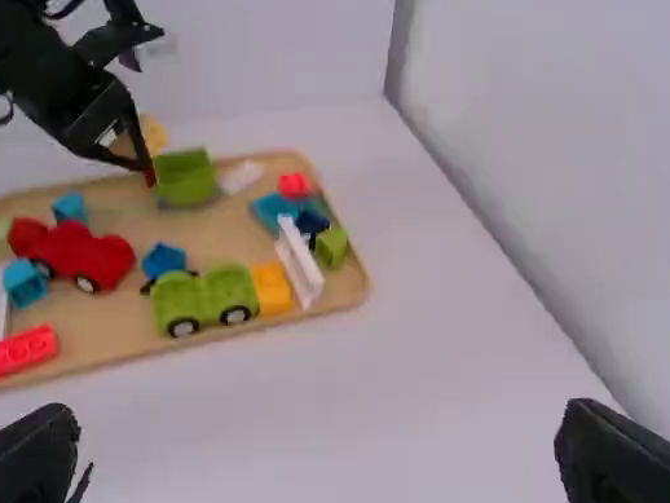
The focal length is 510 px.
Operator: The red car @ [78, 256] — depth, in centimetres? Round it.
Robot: 49 centimetres
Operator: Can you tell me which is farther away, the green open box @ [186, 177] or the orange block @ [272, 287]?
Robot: The green open box
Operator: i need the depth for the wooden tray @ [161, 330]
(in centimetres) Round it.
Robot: 45 centimetres
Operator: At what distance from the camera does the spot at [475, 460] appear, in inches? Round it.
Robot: 16 inches
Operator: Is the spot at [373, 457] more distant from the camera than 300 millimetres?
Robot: Yes
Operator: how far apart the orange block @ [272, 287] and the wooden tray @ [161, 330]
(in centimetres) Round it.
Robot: 11 centimetres
